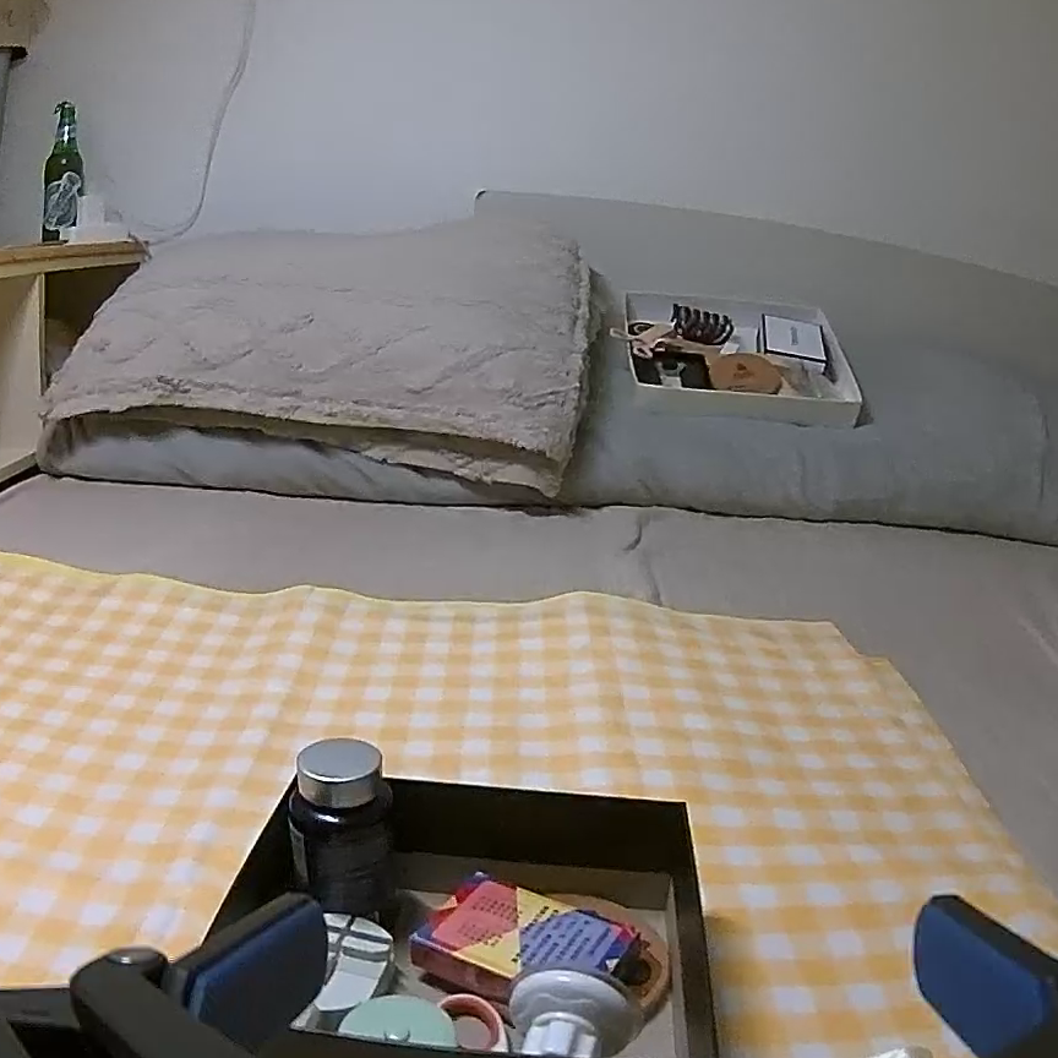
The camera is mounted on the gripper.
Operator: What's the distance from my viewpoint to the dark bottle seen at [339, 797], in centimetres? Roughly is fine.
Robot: I'd estimate 39 centimetres.
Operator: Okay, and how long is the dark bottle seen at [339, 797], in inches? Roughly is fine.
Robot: That's around 3 inches.
